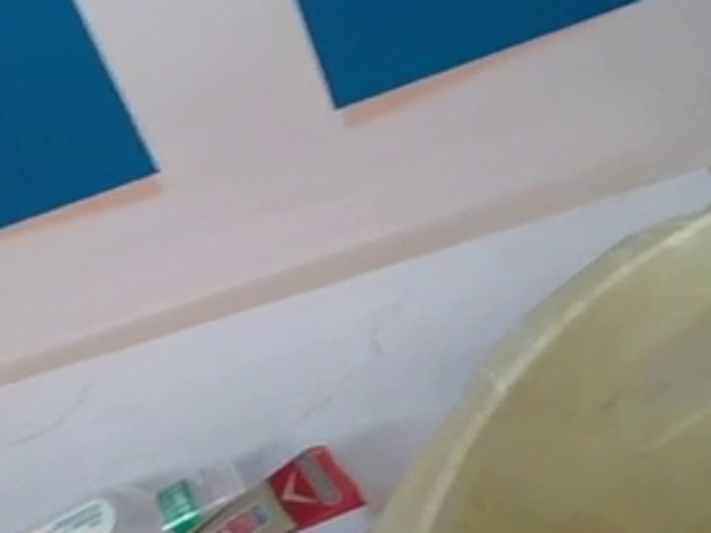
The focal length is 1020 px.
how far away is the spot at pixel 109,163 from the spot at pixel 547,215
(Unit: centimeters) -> 30.5 centimeters.
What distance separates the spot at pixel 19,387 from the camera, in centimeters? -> 74.4 centimeters.
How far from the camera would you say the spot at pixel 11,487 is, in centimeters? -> 66.5 centimeters.
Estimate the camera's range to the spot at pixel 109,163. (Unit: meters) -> 0.661 meters.
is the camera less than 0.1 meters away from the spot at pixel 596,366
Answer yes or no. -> No.
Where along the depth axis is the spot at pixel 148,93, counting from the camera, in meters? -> 0.636 meters.
